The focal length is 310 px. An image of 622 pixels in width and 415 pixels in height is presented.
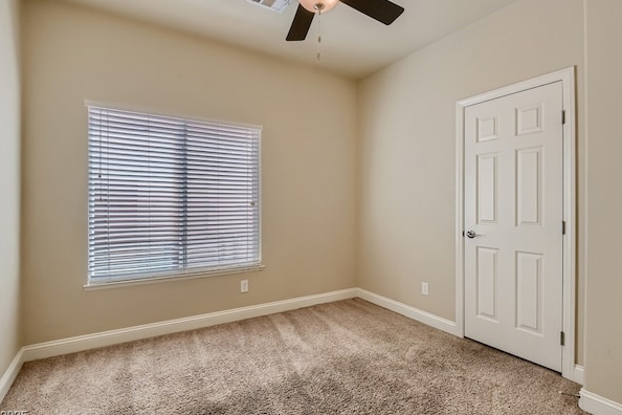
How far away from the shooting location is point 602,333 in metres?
1.83

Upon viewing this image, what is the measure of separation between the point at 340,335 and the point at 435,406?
3.60ft

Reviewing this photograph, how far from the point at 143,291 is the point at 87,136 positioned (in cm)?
141

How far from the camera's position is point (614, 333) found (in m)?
1.79

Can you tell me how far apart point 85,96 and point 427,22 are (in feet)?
9.78

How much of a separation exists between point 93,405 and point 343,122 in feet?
11.7

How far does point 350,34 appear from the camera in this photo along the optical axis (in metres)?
2.94

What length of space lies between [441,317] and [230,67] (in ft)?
10.7

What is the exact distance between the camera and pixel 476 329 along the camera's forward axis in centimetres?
278

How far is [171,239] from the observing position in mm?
2885

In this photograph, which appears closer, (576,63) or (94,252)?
(576,63)

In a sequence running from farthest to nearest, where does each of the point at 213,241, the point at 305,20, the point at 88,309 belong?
the point at 213,241, the point at 88,309, the point at 305,20

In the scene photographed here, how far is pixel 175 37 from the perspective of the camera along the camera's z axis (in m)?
2.88

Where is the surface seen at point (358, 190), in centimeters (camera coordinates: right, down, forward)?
(62, -23, 408)

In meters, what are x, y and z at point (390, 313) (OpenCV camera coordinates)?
(0.87, 1.18, 3.47)

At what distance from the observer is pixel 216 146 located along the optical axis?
10.2 feet

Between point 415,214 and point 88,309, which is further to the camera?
point 415,214

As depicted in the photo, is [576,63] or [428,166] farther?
[428,166]

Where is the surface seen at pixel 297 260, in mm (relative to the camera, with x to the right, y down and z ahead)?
(-157, 618, 3638)

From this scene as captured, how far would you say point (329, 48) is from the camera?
3.22 m

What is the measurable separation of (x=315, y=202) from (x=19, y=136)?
2722 millimetres

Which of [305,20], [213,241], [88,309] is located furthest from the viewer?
[213,241]

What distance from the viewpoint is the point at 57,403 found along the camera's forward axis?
186 cm
